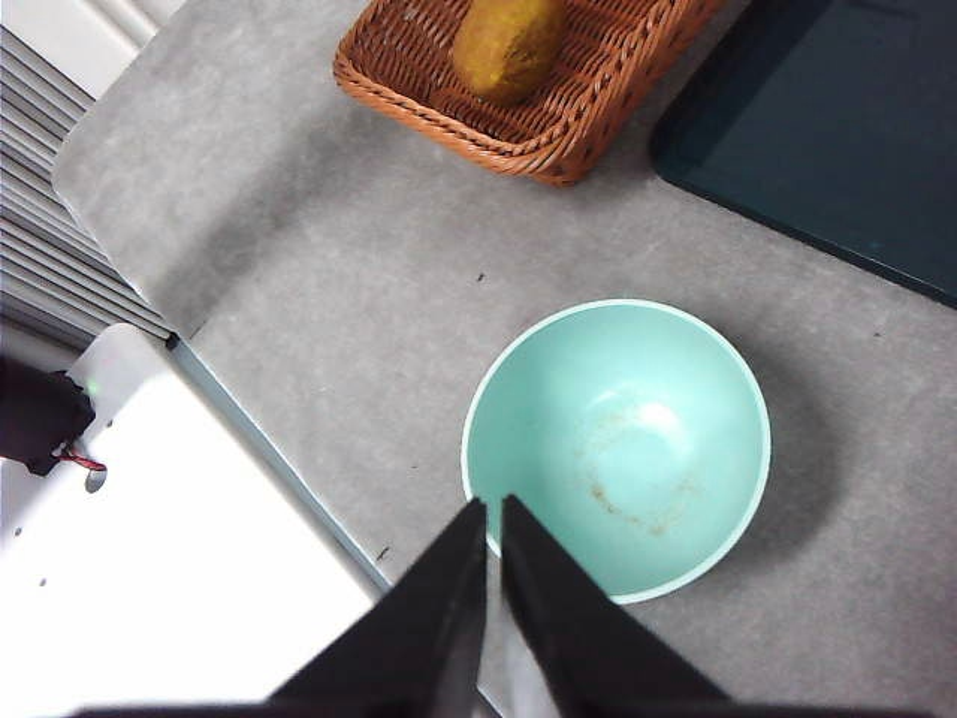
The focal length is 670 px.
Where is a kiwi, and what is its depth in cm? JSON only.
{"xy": [509, 45], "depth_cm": 36.9}
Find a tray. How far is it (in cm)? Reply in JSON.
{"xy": [838, 135], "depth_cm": 32.2}
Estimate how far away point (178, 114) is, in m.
0.569
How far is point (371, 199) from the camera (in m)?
0.439
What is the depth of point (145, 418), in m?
0.444
